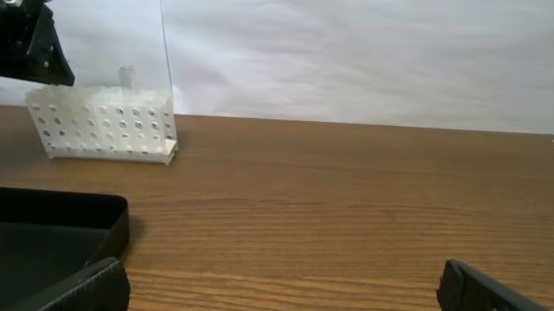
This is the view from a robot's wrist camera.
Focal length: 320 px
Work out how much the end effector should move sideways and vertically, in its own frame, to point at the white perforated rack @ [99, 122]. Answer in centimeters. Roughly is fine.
26 cm to the left; 7 cm down

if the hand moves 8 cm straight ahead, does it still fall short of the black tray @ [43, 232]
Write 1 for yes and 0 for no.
1

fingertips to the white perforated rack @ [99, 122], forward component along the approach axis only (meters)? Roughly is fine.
approx. 0.35 m

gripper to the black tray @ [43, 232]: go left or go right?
left

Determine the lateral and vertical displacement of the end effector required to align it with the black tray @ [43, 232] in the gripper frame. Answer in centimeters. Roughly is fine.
26 cm to the left; 14 cm down

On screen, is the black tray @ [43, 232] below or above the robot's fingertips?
above

